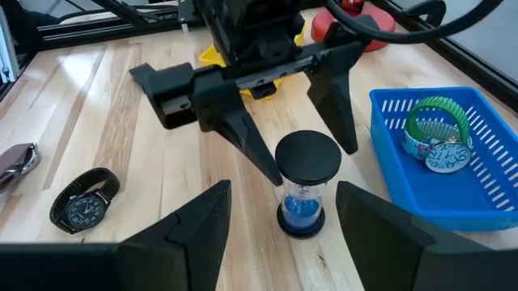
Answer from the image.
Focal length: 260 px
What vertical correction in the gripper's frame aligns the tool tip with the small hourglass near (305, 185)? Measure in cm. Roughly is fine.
3cm down
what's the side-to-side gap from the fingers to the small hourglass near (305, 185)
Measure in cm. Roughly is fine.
2cm to the right
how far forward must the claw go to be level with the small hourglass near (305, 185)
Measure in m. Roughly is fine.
Approximately 0.06m
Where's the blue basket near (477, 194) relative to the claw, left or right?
Right
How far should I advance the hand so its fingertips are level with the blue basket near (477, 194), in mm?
Approximately 129mm
